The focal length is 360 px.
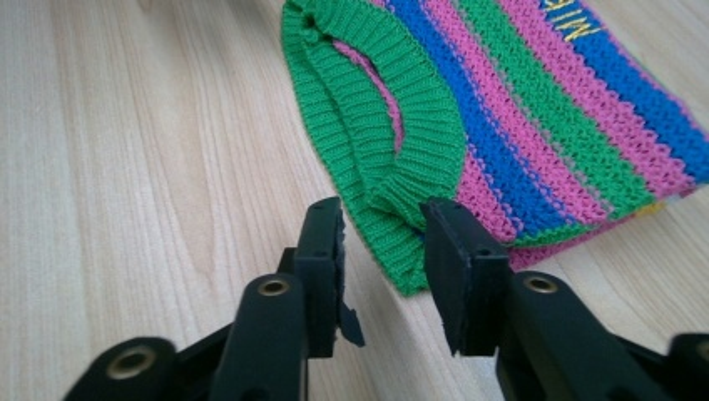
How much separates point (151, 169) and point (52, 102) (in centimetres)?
5.7

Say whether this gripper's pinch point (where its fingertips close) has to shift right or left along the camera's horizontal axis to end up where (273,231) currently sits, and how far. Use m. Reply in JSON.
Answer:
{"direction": "left", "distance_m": 0.039}

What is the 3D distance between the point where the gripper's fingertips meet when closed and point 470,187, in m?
0.038

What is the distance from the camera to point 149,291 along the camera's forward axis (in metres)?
0.124

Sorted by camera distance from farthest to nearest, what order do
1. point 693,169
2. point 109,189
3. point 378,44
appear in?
point 378,44 → point 109,189 → point 693,169

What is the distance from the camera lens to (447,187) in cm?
11.7

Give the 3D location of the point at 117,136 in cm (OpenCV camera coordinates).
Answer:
(-9.7, -2.6, 14.9)

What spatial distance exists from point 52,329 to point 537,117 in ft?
0.601

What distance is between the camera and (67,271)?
0.125 m

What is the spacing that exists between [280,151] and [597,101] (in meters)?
0.123

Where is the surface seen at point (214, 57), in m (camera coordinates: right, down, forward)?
(-0.065, -0.067, 0.171)

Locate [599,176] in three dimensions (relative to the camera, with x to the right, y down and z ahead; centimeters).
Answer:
(8.5, -0.8, 12.4)

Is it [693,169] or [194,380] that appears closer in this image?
[194,380]

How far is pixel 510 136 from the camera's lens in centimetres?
13.6

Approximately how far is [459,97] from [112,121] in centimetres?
14.5

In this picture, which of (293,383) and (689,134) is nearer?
(293,383)

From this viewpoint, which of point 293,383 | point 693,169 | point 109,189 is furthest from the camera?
point 109,189

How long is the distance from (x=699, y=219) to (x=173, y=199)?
21.4cm

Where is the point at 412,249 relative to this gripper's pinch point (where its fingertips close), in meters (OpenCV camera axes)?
(0.012, 0.011, 0.019)

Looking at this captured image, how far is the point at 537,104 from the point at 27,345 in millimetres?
194

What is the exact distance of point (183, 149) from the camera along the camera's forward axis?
0.148 m

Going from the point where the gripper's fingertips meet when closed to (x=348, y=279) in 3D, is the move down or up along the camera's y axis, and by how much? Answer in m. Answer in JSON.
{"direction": "down", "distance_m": 0.022}

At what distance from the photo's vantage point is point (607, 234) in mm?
145

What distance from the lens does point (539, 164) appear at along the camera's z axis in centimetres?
13.0

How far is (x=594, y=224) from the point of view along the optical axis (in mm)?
120

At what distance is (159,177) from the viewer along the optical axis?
0.142m
